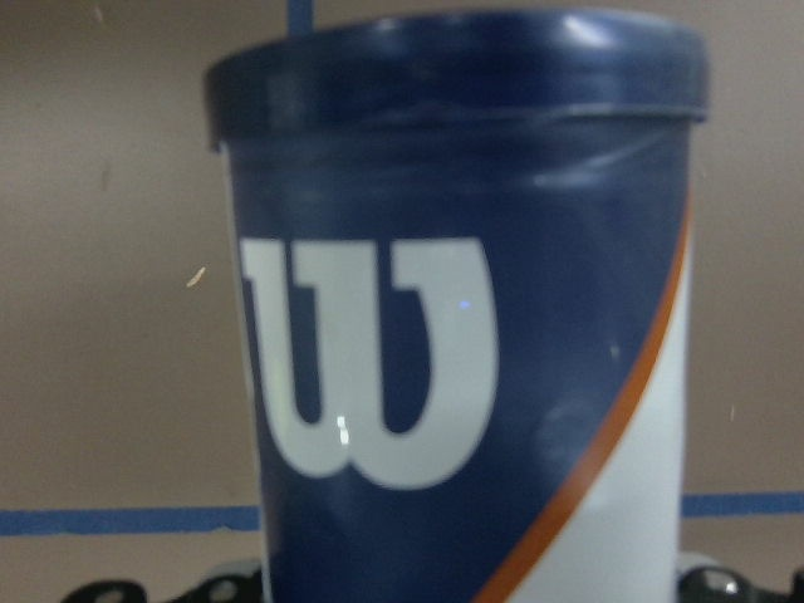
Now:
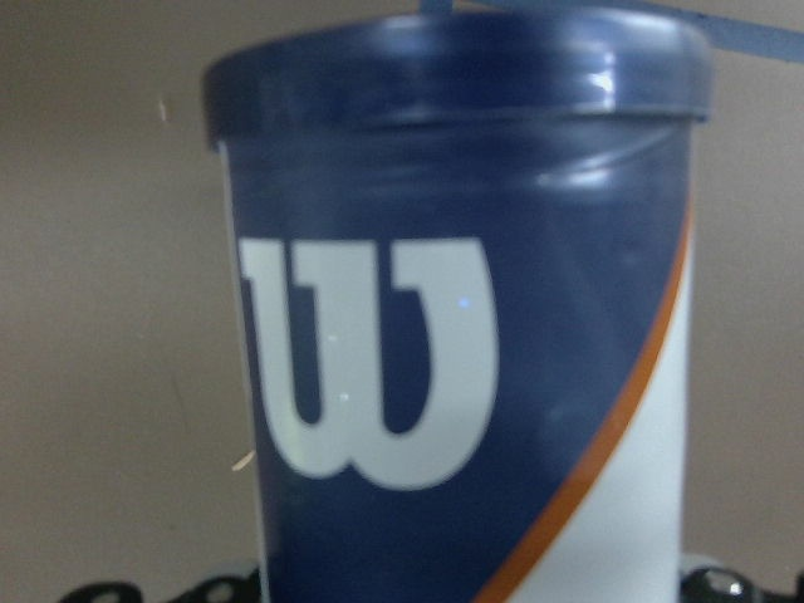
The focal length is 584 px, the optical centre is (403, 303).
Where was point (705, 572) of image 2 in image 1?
on the gripper
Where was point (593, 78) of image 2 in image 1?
moved
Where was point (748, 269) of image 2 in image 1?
hidden
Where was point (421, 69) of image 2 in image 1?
moved
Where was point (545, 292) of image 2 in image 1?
moved
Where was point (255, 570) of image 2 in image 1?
on the gripper
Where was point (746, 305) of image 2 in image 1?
hidden
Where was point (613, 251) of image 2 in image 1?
moved
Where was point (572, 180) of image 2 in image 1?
moved
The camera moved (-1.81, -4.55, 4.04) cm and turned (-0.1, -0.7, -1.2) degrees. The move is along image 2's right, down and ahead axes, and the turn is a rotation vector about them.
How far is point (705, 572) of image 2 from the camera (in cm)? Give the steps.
Match in image 1: it moves with the camera, so can't triangulate
Depth by eye: about 10.5 cm
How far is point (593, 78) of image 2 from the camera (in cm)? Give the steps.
Match in image 1: it moved, so can't triangulate
Depth by eye: about 7.5 cm
